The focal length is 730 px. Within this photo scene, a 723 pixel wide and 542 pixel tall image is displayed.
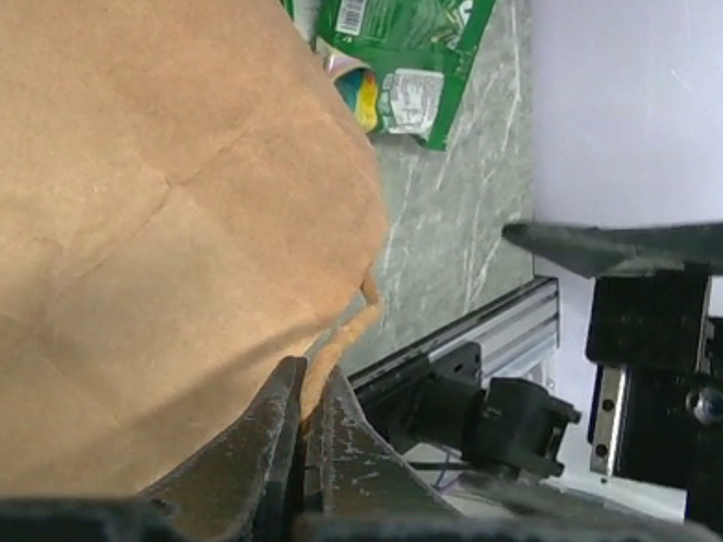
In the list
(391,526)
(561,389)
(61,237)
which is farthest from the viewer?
(561,389)

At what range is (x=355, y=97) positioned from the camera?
1.769 ft

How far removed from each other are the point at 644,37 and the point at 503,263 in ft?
0.91

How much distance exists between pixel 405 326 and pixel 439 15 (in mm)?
277

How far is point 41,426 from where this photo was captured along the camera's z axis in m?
0.16

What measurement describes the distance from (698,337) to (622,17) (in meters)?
0.59

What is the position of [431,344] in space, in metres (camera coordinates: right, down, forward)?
(0.069, 0.073, 0.714)

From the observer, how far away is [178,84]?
0.19 meters

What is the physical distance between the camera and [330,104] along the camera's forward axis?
21.9 centimetres

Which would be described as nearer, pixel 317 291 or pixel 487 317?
pixel 317 291

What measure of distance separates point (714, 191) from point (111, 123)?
0.73m

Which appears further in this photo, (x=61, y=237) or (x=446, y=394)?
(x=446, y=394)

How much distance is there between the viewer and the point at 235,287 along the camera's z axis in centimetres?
18.2

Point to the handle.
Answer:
(350, 322)

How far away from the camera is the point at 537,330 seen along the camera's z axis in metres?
0.89

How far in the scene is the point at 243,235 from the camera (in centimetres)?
18.9

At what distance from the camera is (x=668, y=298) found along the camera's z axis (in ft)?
0.96

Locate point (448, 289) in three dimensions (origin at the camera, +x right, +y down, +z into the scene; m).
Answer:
(0.087, 0.019, 0.731)
